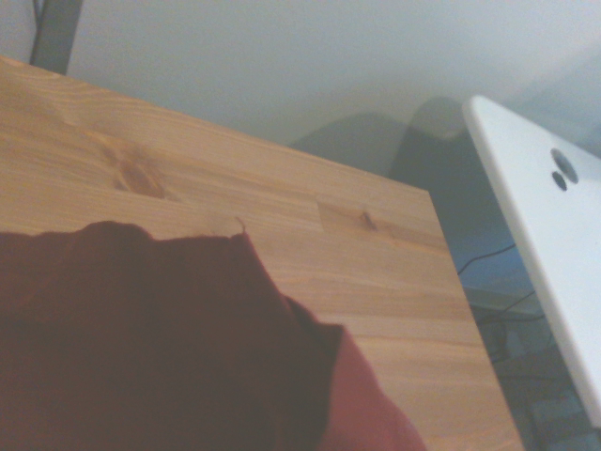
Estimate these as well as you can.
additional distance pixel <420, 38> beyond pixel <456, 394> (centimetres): 39.7
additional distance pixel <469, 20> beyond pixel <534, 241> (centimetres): 13.4
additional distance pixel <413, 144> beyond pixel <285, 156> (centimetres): 61.7
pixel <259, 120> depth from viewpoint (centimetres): 97.1
